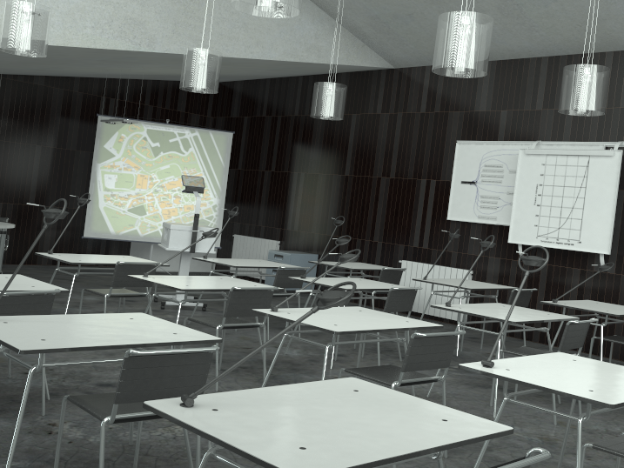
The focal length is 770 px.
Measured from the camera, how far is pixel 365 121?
10.7 metres

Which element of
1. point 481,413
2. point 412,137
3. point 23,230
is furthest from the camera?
point 23,230

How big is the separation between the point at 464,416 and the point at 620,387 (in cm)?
107

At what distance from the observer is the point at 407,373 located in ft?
14.1

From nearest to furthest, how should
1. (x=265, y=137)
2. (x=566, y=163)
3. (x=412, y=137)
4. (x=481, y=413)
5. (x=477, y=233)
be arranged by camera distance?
(x=481, y=413) < (x=566, y=163) < (x=477, y=233) < (x=412, y=137) < (x=265, y=137)

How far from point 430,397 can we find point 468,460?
1.34m

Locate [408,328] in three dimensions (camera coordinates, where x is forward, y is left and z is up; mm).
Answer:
(4310, -538, -524)

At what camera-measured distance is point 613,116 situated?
8.14 m

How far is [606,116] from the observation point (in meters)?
8.20

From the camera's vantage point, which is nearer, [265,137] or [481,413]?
[481,413]

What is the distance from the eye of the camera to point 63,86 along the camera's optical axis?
450 inches

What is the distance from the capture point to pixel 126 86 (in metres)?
12.1

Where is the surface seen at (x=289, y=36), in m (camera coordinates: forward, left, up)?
(9.08, 0.27, 2.34)

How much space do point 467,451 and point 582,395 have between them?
1515 millimetres

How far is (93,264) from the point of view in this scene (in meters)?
6.14

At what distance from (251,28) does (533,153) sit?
347 cm

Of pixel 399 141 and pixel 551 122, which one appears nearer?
pixel 551 122

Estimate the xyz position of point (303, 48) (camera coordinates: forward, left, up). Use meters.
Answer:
(9.25, 0.11, 2.25)

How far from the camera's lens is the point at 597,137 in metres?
8.25

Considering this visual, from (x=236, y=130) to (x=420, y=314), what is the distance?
484 cm

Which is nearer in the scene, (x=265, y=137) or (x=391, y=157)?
(x=391, y=157)

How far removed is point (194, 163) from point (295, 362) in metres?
5.96

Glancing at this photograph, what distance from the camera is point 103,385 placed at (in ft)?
16.4
